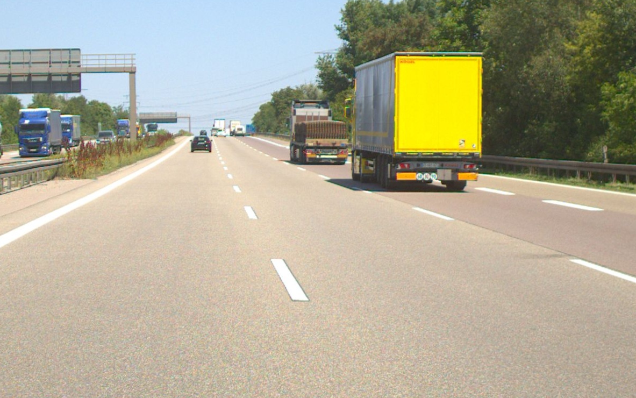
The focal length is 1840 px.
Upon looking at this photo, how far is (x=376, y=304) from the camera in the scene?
56.5 ft

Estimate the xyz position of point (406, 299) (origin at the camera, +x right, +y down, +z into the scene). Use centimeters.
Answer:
(84, 95, 1767)

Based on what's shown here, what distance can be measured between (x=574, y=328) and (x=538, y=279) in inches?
203

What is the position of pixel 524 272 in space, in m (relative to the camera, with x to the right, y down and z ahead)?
(2.38, 0.84, 21.37)

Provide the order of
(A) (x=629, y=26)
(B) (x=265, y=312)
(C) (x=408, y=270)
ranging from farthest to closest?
(A) (x=629, y=26) > (C) (x=408, y=270) > (B) (x=265, y=312)

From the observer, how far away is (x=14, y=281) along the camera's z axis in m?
19.3

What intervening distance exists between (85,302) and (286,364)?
4882 mm

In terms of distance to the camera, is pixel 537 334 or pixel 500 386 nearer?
pixel 500 386

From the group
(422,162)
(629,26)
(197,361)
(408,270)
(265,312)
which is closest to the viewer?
(197,361)

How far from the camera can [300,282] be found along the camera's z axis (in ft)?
63.7

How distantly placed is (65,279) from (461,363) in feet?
25.4

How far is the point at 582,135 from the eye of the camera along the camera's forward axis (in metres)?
79.1

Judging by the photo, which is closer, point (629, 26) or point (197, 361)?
point (197, 361)

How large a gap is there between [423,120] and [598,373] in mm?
40525

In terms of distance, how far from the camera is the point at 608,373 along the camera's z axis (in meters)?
12.3

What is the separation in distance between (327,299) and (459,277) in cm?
322

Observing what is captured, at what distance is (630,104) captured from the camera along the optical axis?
63.4 metres

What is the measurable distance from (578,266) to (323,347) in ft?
30.3

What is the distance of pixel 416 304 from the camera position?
1729cm

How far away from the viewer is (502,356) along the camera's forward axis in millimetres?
13010

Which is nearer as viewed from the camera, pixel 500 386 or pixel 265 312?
pixel 500 386

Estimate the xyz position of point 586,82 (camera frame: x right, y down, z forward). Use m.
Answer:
(11.61, -5.03, 80.01)

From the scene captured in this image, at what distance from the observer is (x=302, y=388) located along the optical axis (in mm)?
11315
